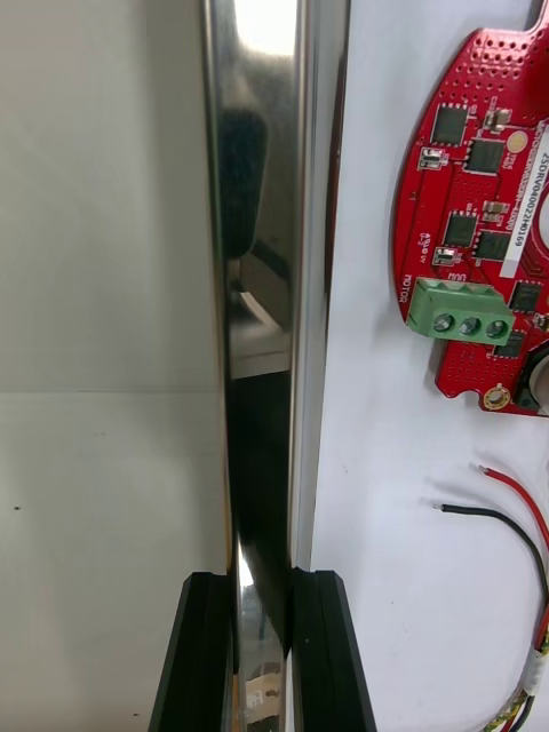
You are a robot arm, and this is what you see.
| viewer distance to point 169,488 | 120 mm. |
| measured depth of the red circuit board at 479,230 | 98 mm. |
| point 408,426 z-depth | 121 mm. |
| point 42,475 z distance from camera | 114 mm. |
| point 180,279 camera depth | 96 mm. |
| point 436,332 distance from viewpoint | 103 mm. |
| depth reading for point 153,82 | 81 mm. |
